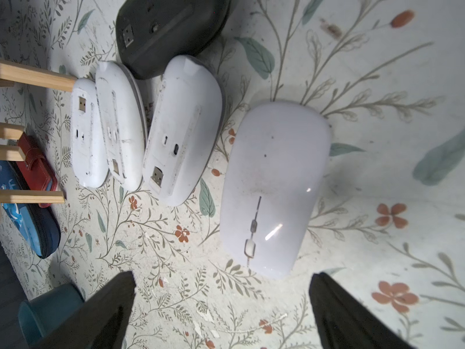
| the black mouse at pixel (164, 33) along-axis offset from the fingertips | 8.9 centimeters. |
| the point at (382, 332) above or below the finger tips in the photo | Below. |
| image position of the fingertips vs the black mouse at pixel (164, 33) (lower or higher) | Lower. |
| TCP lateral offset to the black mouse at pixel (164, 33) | Left: 4.0 centimeters. |
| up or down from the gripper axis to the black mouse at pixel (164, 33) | Up. |
